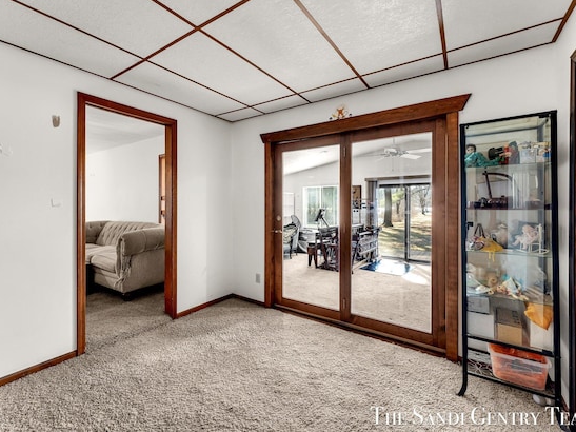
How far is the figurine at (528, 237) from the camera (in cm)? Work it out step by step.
Edges: (514, 237), (543, 237)
Physical size ≈ 19.1 cm
Size in pixels = 543 − 514 = 29 px
Focal length ≈ 290 px
Distance from the camera = focal length × physical size / size in pixels = 290 × 19.1 / 29 = 191.0 cm
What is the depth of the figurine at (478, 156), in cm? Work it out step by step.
Edges: (464, 159), (499, 159)
Physical size ≈ 25.0 cm
Size in pixels = 499 − 464 = 35 px
Distance from the camera = focal length × physical size / size in pixels = 290 × 25.0 / 35 = 207.1 cm
